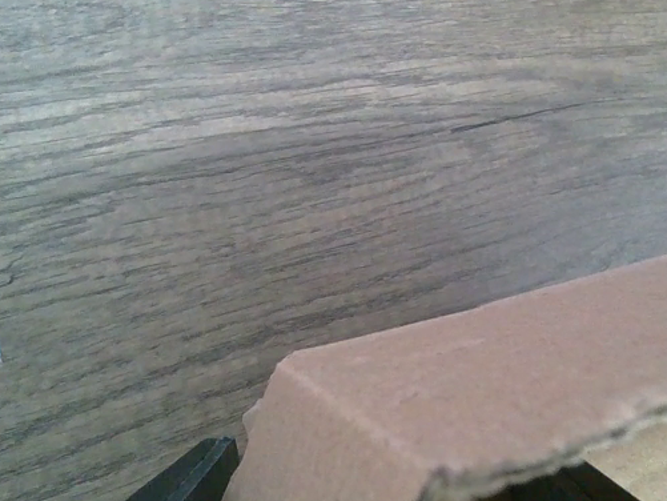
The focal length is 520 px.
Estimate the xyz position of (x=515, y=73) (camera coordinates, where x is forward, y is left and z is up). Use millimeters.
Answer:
(249, -88, 85)

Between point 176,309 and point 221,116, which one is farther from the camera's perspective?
point 221,116

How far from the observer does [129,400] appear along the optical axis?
0.564 ft

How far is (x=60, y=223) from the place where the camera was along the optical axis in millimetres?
185

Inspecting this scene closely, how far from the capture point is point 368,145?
0.220 m

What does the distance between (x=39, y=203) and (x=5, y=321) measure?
41mm

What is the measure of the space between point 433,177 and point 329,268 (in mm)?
62

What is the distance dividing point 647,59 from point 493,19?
0.303 ft

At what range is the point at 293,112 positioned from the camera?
21.7 cm

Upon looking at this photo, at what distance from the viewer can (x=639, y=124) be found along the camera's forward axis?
0.840 feet

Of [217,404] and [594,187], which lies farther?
[594,187]

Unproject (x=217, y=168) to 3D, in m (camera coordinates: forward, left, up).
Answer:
(0.203, 0.043, 0.031)

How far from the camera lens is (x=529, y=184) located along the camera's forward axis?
23.1 cm

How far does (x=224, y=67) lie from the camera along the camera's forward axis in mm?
217

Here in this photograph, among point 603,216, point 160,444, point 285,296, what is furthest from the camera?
point 603,216

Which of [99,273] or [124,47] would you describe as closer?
[99,273]

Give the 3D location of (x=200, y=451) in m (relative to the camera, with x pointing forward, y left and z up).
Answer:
(0.086, 0.022, -0.033)

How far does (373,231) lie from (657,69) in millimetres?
192

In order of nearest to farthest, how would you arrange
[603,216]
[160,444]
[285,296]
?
[160,444] → [285,296] → [603,216]

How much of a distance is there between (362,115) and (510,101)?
74 millimetres

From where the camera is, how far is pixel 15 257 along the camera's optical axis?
179 millimetres

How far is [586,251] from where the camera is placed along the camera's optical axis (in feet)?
0.743

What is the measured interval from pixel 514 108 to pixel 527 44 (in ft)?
0.131
